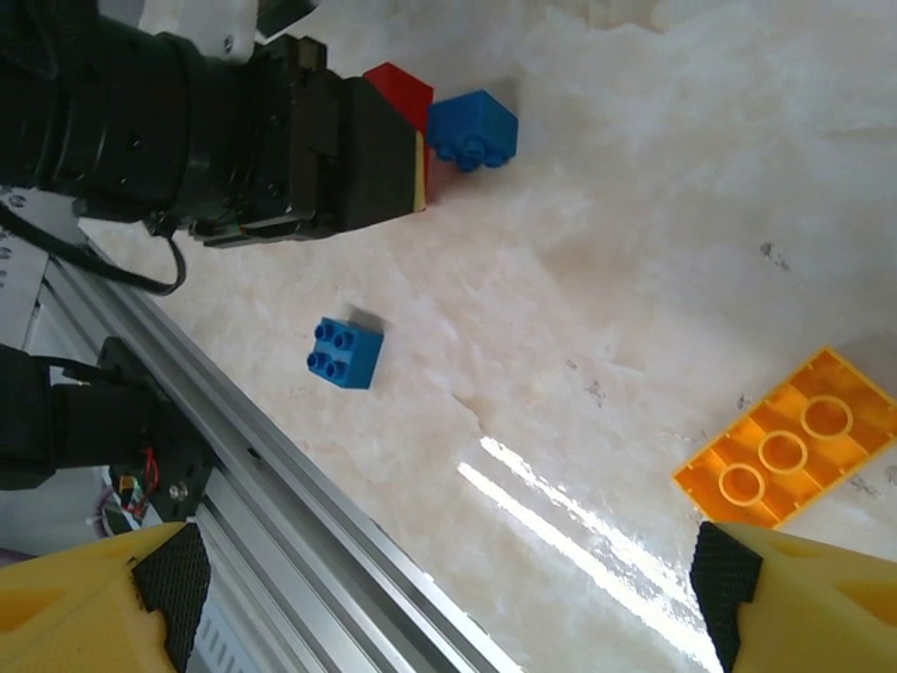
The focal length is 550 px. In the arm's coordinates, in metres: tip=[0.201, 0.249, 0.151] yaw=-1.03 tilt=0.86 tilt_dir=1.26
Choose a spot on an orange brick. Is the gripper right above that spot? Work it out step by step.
Orange brick: pixel (791, 450)
Spot straight below the gripper: (679, 483)
Gap right in the image ~ 0.039 m
Gap up in the image ~ 0.013 m
Image right, in the arm's axes = (cos(yaw), sin(yaw)) = (cos(-1.03), sin(-1.03)) = (0.515, -0.857)
Image up, in the arm's axes = (-sin(yaw), cos(yaw)) = (0.857, 0.515)
Move = gap right * image right + gap up * image up = 0.039 * (0.515, -0.857) + 0.013 * (0.857, 0.515) = (0.031, -0.027) m
New position = tip + move = (0.201, 0.249) + (0.031, -0.027) = (0.232, 0.222) m
Distance to move = sqrt(0.031**2 + (-0.027)**2) = 0.041 m
Lined up (within 0.02 m)? 0.041 >= 0.02, so no
